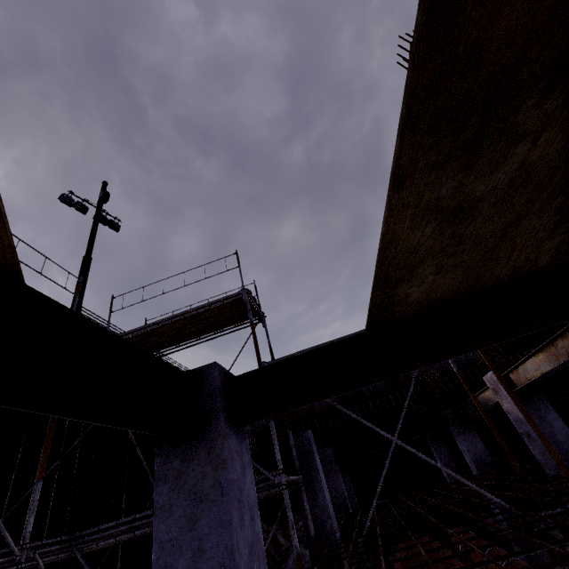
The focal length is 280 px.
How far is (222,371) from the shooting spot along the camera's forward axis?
277 centimetres

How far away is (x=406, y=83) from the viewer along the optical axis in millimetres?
1003

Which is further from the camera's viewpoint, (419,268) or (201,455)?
(201,455)

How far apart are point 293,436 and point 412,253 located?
6211 millimetres

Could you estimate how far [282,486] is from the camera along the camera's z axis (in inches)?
184

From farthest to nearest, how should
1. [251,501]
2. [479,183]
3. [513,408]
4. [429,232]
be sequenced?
[513,408] > [251,501] > [429,232] > [479,183]

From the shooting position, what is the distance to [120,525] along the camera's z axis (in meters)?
5.06

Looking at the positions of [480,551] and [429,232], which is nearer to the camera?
[429,232]

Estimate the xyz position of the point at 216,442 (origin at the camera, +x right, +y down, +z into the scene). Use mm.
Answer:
(-547, 1269, 2287)

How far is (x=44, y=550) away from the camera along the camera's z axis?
14.9ft

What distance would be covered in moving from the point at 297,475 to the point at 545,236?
5519 millimetres

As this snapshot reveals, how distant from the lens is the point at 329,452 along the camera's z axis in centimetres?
1065

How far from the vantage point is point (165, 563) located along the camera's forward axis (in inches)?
76.5

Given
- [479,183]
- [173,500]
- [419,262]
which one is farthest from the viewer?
[173,500]

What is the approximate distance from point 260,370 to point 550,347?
17.4 ft

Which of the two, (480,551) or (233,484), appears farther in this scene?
(480,551)

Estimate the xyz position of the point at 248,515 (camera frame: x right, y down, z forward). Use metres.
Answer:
(-0.29, 1.83, 2.25)

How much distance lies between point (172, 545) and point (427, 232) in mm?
2698

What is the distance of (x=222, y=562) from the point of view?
187 centimetres

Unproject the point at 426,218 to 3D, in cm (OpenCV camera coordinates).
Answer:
(78, -37, 157)

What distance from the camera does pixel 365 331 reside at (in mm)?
2615

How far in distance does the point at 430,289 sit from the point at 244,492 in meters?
2.23

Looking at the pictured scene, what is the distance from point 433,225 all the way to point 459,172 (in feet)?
1.09
